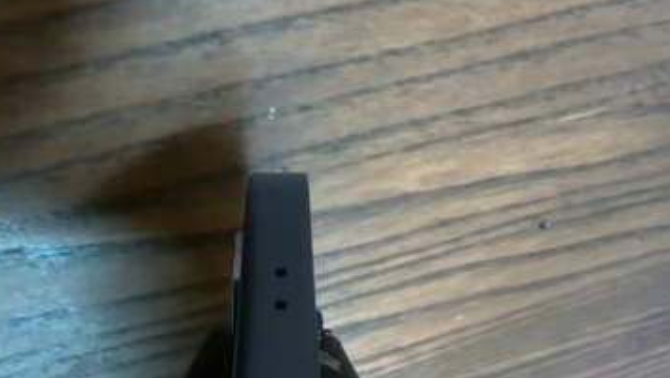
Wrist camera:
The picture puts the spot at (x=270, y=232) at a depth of 73 mm.
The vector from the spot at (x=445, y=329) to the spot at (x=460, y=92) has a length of 61 mm.
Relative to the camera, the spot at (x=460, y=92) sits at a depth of 111 mm.
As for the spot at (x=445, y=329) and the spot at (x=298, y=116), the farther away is the spot at (x=445, y=329).
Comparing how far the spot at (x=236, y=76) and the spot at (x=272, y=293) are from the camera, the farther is the spot at (x=236, y=76).
